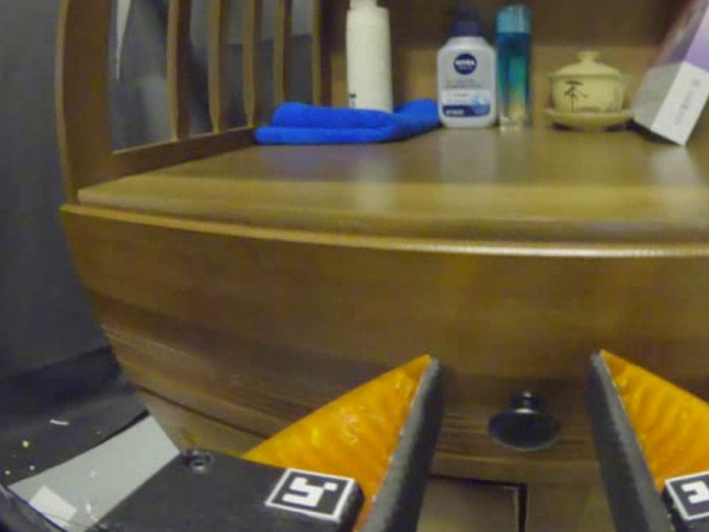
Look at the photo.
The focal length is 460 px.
more distant of the folded blue cloth at 345,122 / the dark round drawer knob at 525,423 ... the folded blue cloth
more distant of the wooden cabinet at 561,286 / the saucer at 587,120 ... the saucer
more distant of the spot at pixel 640,414 / the slim teal bottle at 514,63 ... the slim teal bottle at 514,63
more distant of the white pump bottle at 367,42 / the spot at pixel 606,101 ... the white pump bottle at 367,42
more distant of the spot at pixel 328,239 / the spot at pixel 502,63 ... the spot at pixel 502,63
